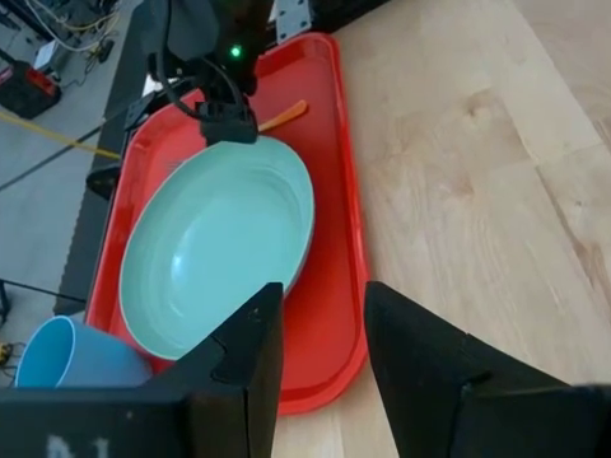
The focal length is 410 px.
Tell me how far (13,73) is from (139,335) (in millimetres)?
3915

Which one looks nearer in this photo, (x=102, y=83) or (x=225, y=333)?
(x=225, y=333)

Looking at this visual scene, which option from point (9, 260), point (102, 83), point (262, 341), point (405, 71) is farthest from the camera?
point (102, 83)

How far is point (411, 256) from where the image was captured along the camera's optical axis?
335 mm

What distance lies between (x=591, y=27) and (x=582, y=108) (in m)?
0.084

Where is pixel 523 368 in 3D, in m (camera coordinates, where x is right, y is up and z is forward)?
(0.033, -0.021, 0.064)

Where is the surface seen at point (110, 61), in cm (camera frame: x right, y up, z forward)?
(-159.9, 136.9, 331.5)

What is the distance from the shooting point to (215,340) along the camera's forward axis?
0.071 m

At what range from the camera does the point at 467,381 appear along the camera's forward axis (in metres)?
0.061

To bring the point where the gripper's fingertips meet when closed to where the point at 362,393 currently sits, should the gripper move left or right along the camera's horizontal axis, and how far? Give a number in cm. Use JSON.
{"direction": "right", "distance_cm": 3.5}

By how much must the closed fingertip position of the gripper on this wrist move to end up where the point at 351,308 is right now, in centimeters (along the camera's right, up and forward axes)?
(3.1, -4.5, 22.9)

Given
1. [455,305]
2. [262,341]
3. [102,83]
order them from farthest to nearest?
[102,83], [455,305], [262,341]

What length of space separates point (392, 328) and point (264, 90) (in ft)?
1.649

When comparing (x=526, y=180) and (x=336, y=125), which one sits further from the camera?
(x=336, y=125)

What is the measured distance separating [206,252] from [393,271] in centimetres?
21.6

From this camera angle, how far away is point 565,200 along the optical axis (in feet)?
0.968

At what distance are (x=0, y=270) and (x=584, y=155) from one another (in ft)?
10.603

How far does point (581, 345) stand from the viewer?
25.2 cm

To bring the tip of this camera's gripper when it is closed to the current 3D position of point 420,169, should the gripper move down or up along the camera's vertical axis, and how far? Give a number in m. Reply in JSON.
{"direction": "up", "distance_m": 0.072}

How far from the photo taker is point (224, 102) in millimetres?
389

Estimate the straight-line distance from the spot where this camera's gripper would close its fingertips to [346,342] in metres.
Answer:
0.231

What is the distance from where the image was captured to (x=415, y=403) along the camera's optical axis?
79 millimetres

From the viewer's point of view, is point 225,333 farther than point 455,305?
No

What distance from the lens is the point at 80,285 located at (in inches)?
81.86

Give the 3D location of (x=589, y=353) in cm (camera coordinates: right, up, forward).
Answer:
(16.9, -7.4, 24.8)

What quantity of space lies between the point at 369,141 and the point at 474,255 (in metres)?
0.160

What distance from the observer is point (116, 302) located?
0.498 metres
